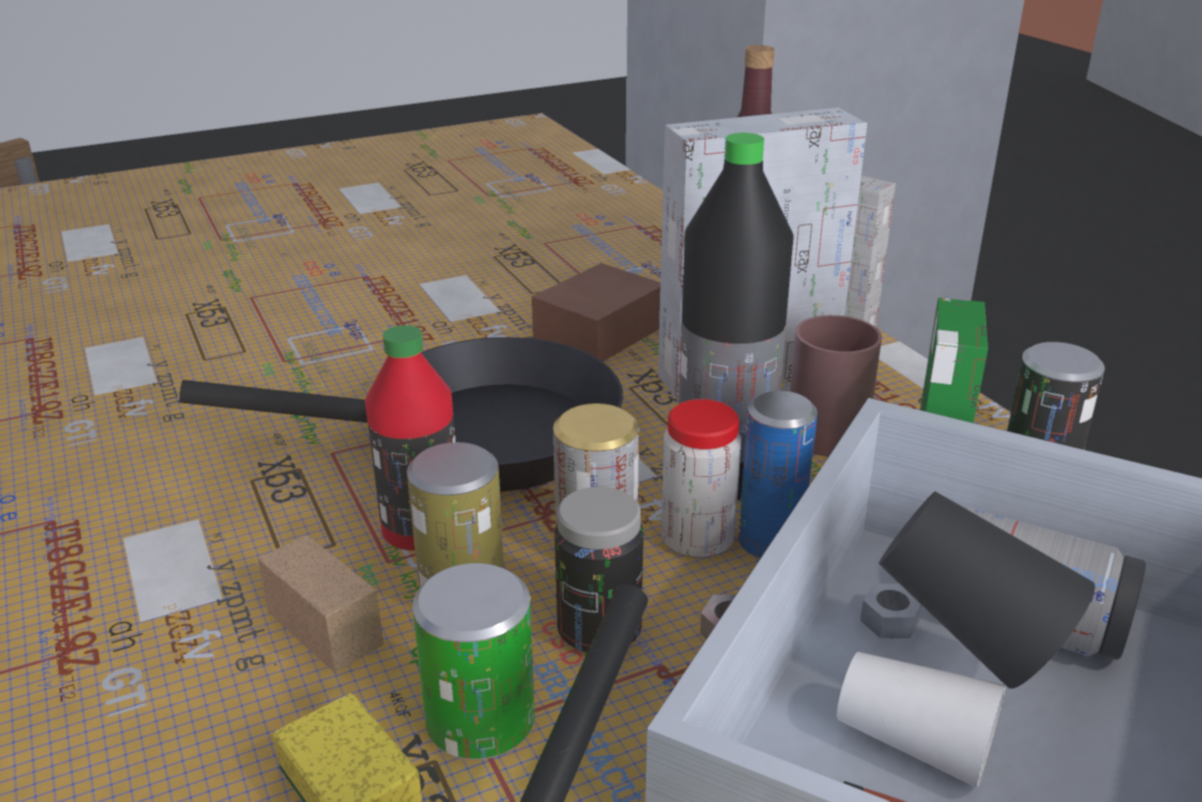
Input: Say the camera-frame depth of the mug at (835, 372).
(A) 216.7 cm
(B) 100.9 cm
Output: (B)
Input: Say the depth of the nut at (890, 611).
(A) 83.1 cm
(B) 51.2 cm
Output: (A)
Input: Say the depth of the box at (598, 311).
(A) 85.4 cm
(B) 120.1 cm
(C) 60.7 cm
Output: (B)
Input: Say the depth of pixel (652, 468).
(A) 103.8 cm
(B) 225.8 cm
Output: (A)
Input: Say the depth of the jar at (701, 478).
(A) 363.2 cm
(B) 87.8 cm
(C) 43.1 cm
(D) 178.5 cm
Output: (B)
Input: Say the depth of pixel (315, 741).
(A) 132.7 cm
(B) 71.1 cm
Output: (B)
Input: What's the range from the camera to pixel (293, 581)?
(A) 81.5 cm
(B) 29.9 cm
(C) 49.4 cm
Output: (A)
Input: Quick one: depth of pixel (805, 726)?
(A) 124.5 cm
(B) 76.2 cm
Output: (B)
